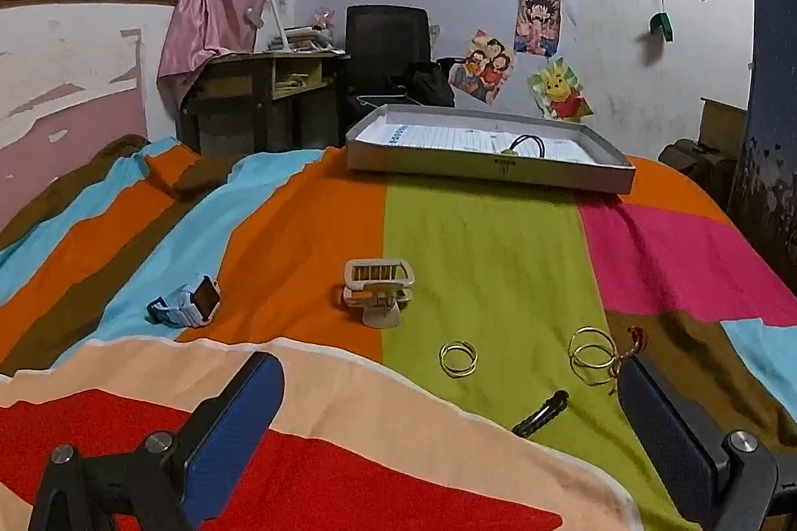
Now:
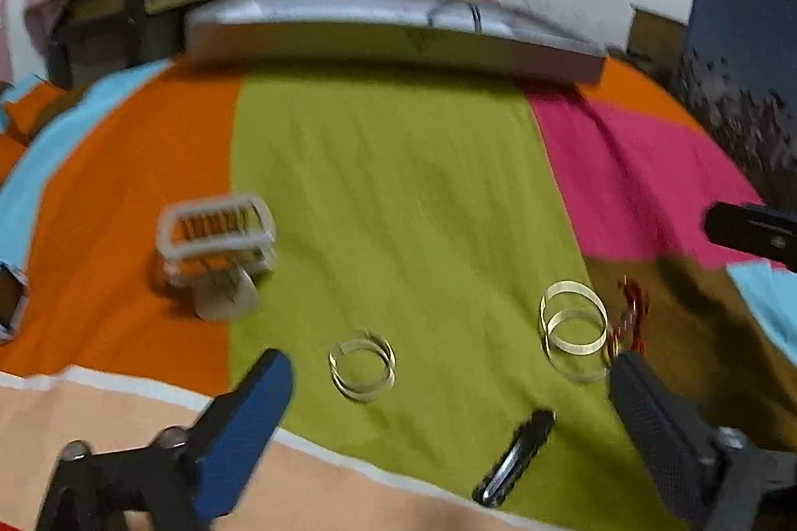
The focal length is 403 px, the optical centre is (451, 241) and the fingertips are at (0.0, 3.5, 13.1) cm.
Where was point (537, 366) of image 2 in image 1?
[564, 371]
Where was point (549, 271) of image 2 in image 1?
[580, 318]
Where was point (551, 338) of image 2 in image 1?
[576, 358]
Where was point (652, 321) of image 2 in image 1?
[648, 354]
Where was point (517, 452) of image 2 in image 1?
[544, 412]
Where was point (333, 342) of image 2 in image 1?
[442, 344]
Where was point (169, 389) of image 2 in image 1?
[349, 354]
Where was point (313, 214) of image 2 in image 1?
[433, 274]
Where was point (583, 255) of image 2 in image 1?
[605, 309]
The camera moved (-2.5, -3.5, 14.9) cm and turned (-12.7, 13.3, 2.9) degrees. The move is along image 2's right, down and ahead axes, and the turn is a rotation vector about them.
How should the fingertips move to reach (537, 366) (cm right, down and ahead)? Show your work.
Match in image 1: (564, 371)
Lens distortion: small
Corrected for the turn = (564, 371) rotated by (12.7, -13.3, -2.9) degrees = (468, 271)
Parallax in y = 271 − 366 = -95 px
Pixels from centre = 271 − 241 = 30 px
Depth = (focal length × move down − pixels from centre × move ahead) / parallax = (403 × (-3.5) − 30 × 14.9) / (-95) = (-1410.5 − 447) / (-95) = -1857.5 / (-95) = 19.6 cm
Right of the camera ≈ 4.4 cm
Down from the camera ≈ 6.4 cm
Offset = (right, down, depth) − fingertips = (4.4, 6.4, 19.6) − (0.0, 3.5, 13.1) = (4.4, 2.9, 6.5) cm
Is that point where the fingertips would close? no
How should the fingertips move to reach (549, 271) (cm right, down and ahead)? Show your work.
Match in image 1: (580, 318)
Lens distortion: too large to triangulate
Depth ≈ 24.8 cm
Right of the camera ≈ 6.2 cm
Down from the camera ≈ 1.9 cm
Offset = (right, down, depth) − fingertips = (6.2, 1.9, 24.8) − (0.0, 3.5, 13.1) = (6.2, -1.6, 11.7) cm
Is that point where the fingertips would close? no
